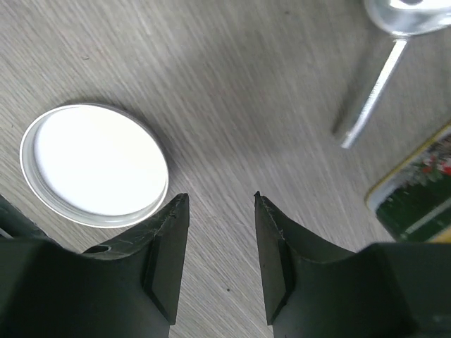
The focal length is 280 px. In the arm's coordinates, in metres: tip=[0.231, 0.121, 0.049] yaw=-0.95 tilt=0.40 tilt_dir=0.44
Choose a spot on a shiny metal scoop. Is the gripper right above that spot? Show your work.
Shiny metal scoop: at (406, 19)
Spot straight below the gripper: (218, 170)
Offset right in the picture ≈ 0.090 m
Offset up in the picture ≈ 0.088 m
Picture right, in the arm's axes = (cos(yaw), sin(yaw)) = (cos(-0.95), sin(-0.95)) = (0.582, -0.813)
Picture up, in the arm's axes = (-sin(yaw), cos(yaw)) = (0.813, 0.582)
Move = offset right * picture right + offset up * picture up = 0.090 * (0.582, -0.813) + 0.088 * (0.813, 0.582) = (0.124, -0.022) m
Goal = tip + move = (0.231, 0.121) + (0.124, -0.022) = (0.355, 0.099) m
Distance to move = sqrt(0.124^2 + (-0.022)^2) = 0.126 m
Lined up (within 0.02 m)? 0.126 >= 0.02, so no
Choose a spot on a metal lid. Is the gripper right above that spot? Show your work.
Metal lid: at (93, 163)
Spot straight below the gripper: (218, 170)
Offset right in the picture ≈ -0.078 m
Offset up in the picture ≈ 0.008 m
Picture right, in the arm's axes = (cos(yaw), sin(yaw)) = (cos(-0.95), sin(-0.95)) = (0.582, -0.813)
Picture up, in the arm's axes = (-sin(yaw), cos(yaw)) = (0.813, 0.582)
Move = offset right * picture right + offset up * picture up = -0.078 * (0.582, -0.813) + 0.008 * (0.813, 0.582) = (-0.039, 0.068) m
Goal = tip + move = (0.231, 0.121) + (-0.039, 0.068) = (0.192, 0.189) m
Distance to move = sqrt((-0.039)^2 + 0.068^2) = 0.078 m
Lined up (within 0.02 m)? 0.078 >= 0.02, so no
